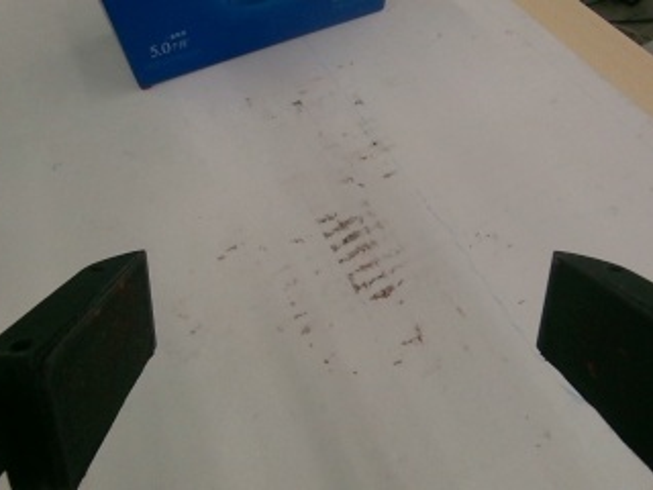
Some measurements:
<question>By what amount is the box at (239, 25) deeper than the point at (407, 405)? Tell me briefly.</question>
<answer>Something like 12.3 cm.</answer>
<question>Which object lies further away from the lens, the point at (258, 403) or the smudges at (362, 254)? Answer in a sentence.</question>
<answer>I think the smudges at (362, 254).</answer>
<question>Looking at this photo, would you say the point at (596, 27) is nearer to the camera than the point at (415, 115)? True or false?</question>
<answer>false</answer>
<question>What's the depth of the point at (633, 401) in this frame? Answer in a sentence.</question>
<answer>The depth is 7.7 cm.</answer>
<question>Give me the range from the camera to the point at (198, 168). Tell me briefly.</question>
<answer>Around 33.8 cm.</answer>
